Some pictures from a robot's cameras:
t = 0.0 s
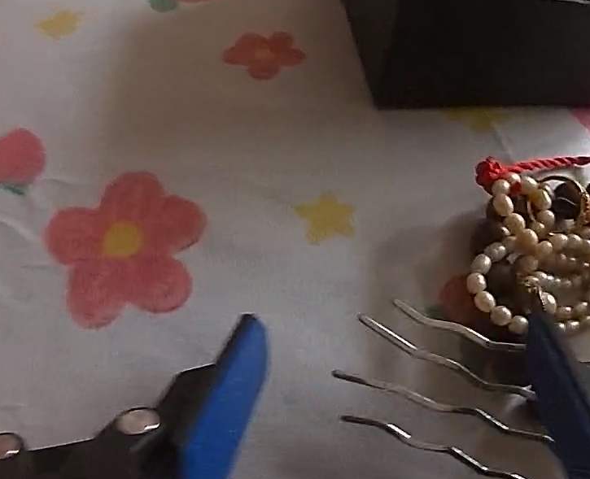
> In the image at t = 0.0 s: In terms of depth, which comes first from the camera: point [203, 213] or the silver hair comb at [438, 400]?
The silver hair comb at [438, 400] is closest.
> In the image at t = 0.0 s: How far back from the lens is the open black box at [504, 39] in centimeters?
It's about 16 centimeters away.
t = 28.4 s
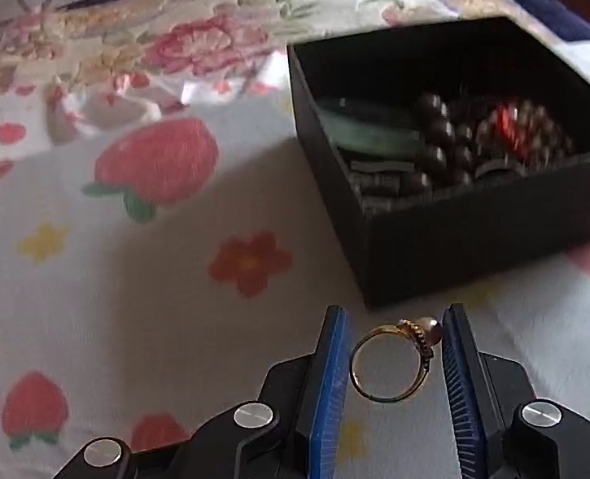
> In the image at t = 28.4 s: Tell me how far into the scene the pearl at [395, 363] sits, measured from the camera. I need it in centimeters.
Estimated at 18 centimeters.
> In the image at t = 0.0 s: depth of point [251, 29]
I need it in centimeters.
Maybe 22 centimeters.
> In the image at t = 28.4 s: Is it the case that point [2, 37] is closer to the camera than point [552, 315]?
No
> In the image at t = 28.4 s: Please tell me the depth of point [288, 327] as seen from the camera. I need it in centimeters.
Roughly 20 centimeters.
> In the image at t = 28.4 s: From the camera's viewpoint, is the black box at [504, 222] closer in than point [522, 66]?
Yes
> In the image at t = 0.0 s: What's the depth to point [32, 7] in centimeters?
Somewhere near 23 centimeters.
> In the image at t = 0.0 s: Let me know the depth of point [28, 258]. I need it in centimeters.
Close to 15 centimeters.
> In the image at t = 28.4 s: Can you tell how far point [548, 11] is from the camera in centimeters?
About 97 centimeters.
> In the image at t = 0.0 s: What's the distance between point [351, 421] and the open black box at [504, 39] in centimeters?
About 14 centimeters.
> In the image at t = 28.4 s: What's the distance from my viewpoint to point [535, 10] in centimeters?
Maybe 98 centimeters.
